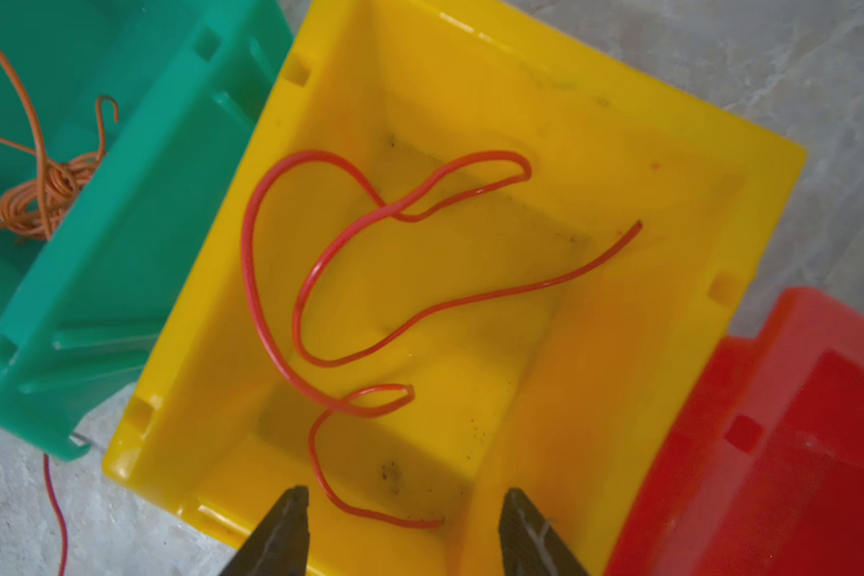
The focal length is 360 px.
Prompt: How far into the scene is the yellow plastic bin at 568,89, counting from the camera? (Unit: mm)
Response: 88

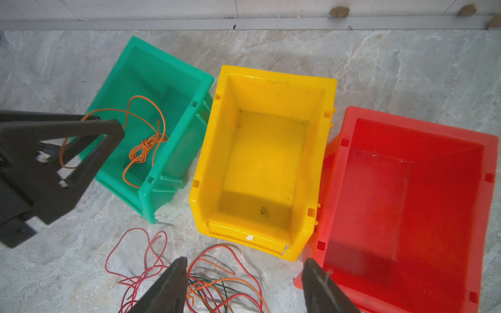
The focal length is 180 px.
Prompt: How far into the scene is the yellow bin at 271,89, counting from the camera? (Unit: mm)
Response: 198

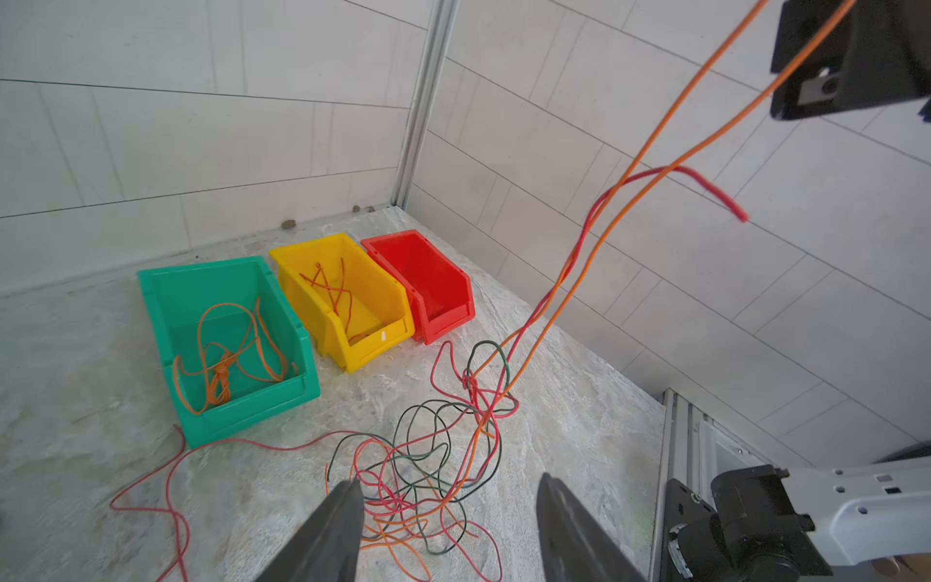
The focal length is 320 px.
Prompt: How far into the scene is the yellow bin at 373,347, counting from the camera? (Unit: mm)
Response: 416

